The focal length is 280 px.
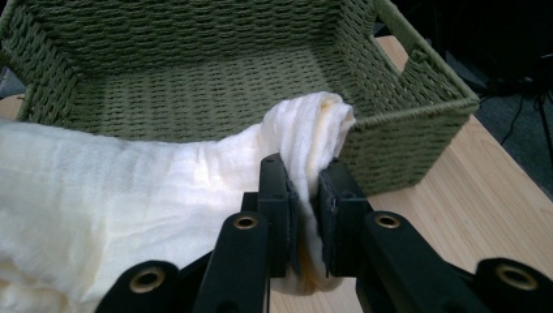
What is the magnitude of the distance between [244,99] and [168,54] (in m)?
0.126

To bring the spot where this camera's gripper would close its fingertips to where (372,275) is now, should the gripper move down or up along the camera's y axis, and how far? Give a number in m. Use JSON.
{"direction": "down", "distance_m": 0.021}

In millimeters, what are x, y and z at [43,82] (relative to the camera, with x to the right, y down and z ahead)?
(-258, -83, 312)

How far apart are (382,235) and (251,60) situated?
39.3cm

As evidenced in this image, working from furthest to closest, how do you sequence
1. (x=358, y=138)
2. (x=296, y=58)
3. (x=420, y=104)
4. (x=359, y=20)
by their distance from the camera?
(x=296, y=58) > (x=359, y=20) > (x=420, y=104) > (x=358, y=138)

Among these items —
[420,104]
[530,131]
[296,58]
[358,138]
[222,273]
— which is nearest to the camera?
[222,273]

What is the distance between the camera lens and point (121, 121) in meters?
0.348

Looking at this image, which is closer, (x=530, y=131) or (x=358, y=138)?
(x=358, y=138)

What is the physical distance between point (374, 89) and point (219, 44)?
219mm

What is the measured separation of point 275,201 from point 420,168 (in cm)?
23.8

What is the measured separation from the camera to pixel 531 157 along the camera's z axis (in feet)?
3.791

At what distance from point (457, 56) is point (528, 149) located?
1.892ft

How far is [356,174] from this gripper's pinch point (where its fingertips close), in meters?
0.145

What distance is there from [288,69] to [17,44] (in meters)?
0.307

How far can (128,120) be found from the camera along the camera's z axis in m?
0.350

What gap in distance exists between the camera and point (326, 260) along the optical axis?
8.1cm

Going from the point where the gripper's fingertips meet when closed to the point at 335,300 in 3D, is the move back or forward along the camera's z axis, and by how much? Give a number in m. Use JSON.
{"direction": "forward", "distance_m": 0.126}

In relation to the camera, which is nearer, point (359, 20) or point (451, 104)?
point (451, 104)

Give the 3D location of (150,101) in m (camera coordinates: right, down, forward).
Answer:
(-0.162, -0.073, 0.367)

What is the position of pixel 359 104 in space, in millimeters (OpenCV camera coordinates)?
(108, -68, 365)

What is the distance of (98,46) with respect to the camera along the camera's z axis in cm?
35.6

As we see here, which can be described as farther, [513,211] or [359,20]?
[359,20]

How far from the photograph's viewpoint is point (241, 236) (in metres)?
0.064

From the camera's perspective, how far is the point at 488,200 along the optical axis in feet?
0.958

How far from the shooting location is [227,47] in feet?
1.320

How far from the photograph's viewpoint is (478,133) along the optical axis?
343mm

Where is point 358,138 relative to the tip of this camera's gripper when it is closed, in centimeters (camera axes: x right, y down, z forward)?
(5.1, -2.2, 9.2)
